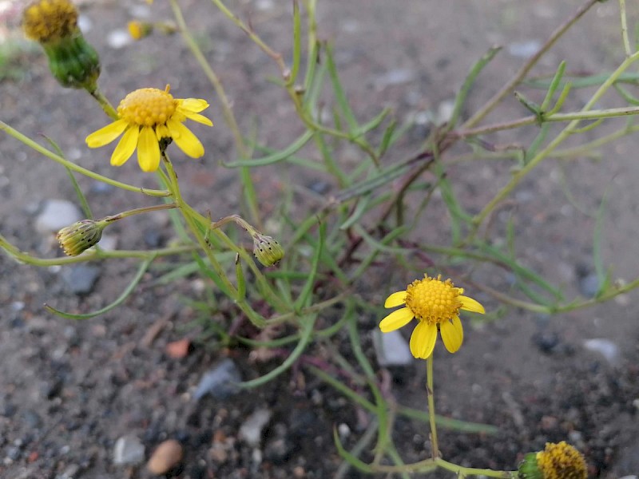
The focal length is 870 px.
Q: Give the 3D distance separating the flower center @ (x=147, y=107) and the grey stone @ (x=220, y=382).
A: 8.0 centimetres
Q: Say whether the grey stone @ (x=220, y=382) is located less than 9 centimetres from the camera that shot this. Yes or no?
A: No
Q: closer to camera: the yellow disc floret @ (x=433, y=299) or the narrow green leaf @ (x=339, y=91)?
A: The yellow disc floret
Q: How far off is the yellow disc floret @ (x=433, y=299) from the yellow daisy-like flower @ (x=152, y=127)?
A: 5.2 centimetres
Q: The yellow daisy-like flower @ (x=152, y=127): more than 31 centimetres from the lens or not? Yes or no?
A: No
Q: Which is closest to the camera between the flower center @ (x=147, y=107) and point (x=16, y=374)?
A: The flower center @ (x=147, y=107)
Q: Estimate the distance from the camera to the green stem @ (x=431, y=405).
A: 13.9 centimetres
